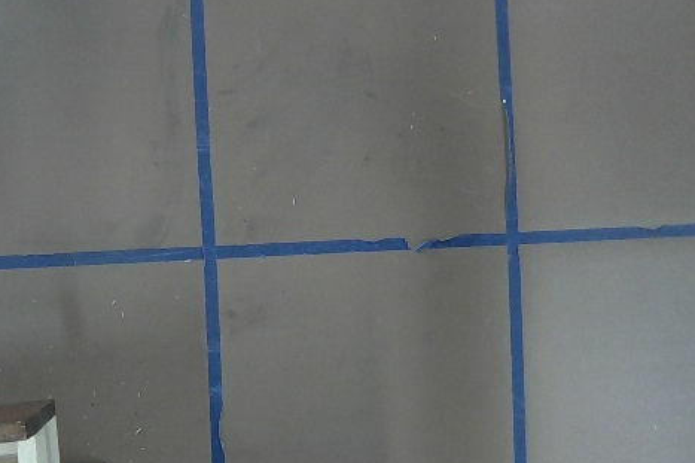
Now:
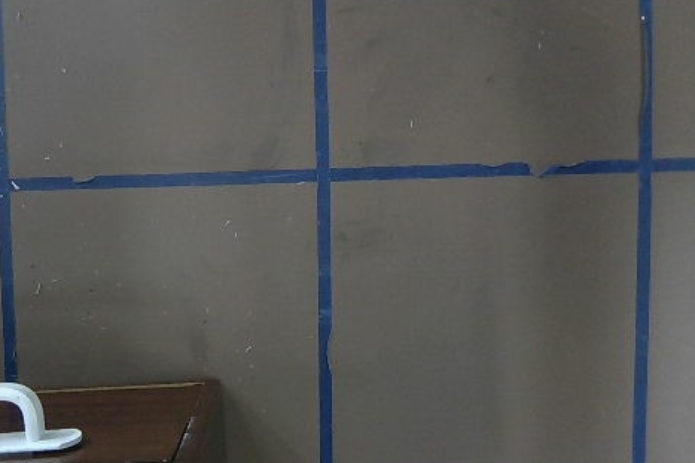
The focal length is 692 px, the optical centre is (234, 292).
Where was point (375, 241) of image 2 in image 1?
[263, 317]
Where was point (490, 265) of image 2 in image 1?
[374, 337]
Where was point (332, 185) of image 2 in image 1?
[219, 262]
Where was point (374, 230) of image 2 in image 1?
[261, 306]
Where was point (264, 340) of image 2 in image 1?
[154, 421]
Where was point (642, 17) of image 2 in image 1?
[503, 100]
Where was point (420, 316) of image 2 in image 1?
[310, 390]
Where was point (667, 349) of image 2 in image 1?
[542, 412]
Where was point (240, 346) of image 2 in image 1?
[130, 428]
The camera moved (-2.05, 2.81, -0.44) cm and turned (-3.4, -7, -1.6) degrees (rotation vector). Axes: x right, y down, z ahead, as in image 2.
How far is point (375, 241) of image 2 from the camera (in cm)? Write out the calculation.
In image 1: (263, 317)
Lens distortion: small
With the camera's turn undone = (263, 317) rotated by (3.4, 7, 1.6) degrees = (348, 278)
Parallax in y = 278 - 241 = 37 px
Pixels from centre = 278 - 292 = -14 px
Depth = (focal length · move down - pixels from centre · move ahead) / parallax = (692 · 2.81 - (-14) · (-0.44)) / 37 = (1944.52 - 6.16) / 37 = 1938.36 / 37 = 52.4 cm
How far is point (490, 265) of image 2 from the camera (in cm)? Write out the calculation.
In image 1: (374, 337)
Lens distortion: small
With the camera's turn undone = (374, 337) rotated by (3.4, 7, 1.6) degrees = (463, 302)
Parallax in y = 302 - 265 = 37 px
Pixels from centre = 302 - 292 = 10 px
Depth = (focal length · move down - pixels from centre · move ahead) / parallax = (692 · 2.81 - 10 · (-0.44)) / 37 = (1944.52 - (-4.4)) / 37 = 1948.92 / 37 = 52.7 cm
